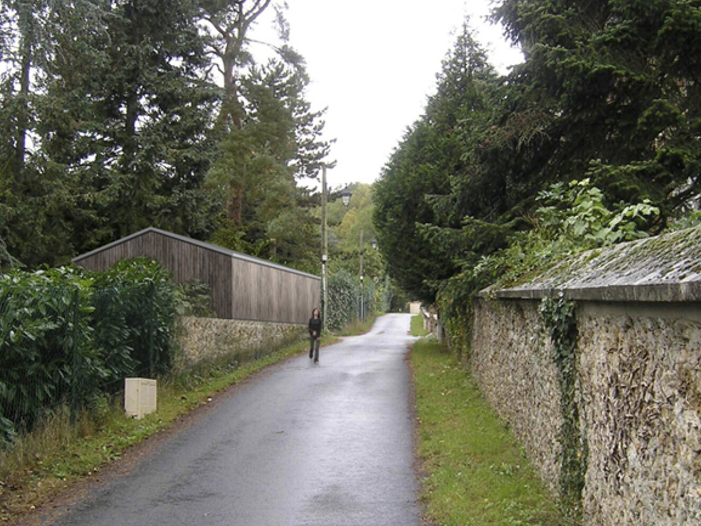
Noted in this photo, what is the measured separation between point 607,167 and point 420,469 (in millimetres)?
5179

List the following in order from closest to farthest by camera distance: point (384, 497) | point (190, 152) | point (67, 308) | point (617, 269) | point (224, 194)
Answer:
point (617, 269), point (384, 497), point (67, 308), point (190, 152), point (224, 194)

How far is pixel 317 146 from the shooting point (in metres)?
52.4

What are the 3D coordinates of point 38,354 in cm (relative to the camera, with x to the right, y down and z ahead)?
(-388, 114, 929)

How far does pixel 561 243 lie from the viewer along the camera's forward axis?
918 cm

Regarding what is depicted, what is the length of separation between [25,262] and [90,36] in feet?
37.6

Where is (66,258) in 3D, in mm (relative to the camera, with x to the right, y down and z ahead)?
(-10446, -160, 27487)

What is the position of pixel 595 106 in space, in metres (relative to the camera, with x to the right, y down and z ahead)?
(4.20, -2.68, 12.81)

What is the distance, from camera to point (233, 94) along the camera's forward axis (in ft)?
125

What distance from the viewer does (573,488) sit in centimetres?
588

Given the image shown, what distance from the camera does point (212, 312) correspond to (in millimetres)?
21123

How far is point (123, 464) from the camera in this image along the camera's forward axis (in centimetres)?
919

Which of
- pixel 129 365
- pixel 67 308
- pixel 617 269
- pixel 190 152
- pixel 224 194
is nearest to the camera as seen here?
pixel 617 269

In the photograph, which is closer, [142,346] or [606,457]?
[606,457]

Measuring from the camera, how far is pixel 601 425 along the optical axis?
507cm

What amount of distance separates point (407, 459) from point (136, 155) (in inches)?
901

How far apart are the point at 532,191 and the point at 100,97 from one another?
21.5 metres

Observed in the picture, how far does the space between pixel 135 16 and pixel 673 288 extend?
30.8 metres

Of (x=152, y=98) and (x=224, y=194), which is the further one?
(x=224, y=194)

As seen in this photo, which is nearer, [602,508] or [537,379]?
[602,508]

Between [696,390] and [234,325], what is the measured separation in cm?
1836

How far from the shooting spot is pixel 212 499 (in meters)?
7.55

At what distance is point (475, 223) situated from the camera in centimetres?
1350
